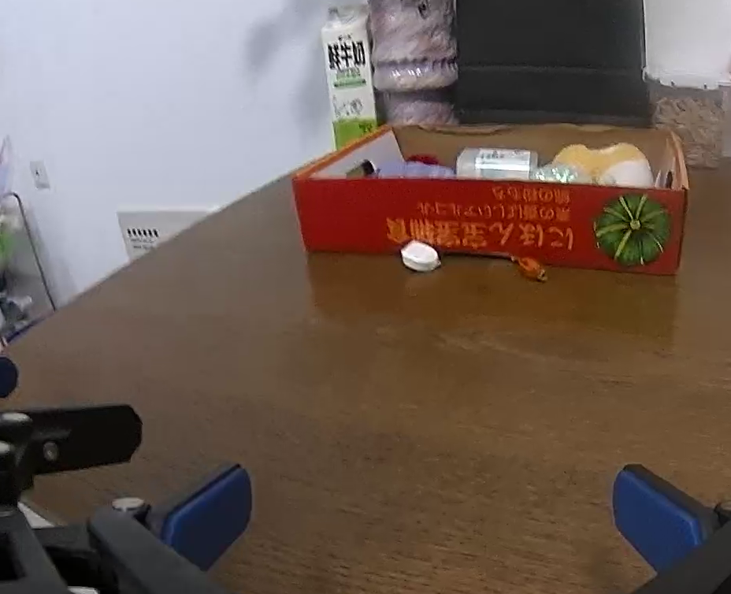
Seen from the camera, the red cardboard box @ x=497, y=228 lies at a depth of 0.452 meters.
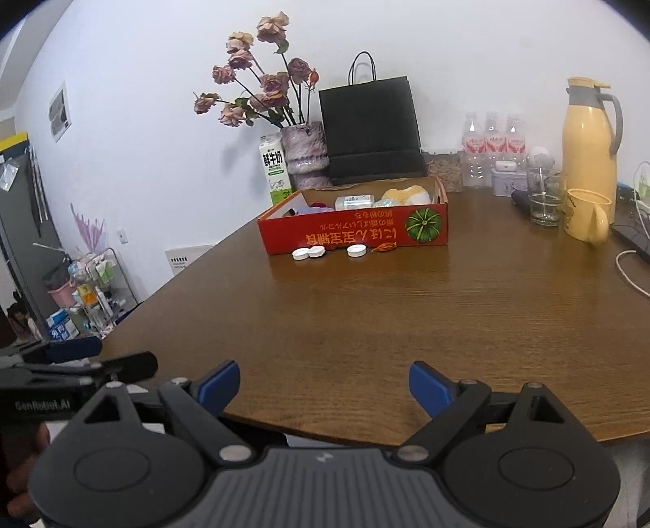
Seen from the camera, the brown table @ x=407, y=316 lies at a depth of 0.327 meters.
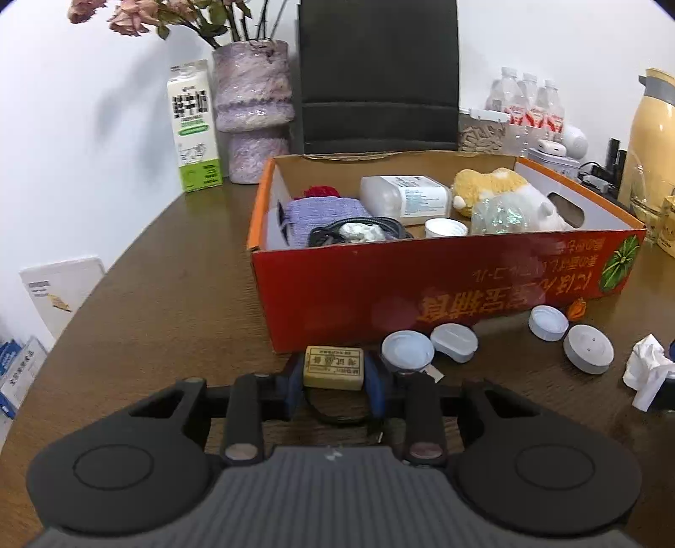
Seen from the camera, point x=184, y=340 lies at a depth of 0.198 meters.
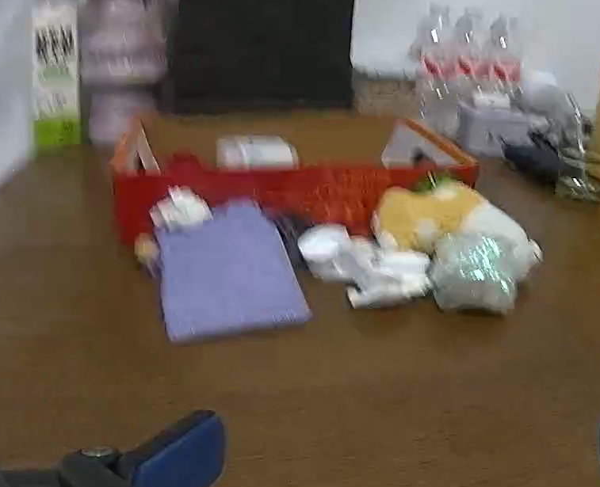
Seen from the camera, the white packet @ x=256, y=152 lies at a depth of 0.657 meters.
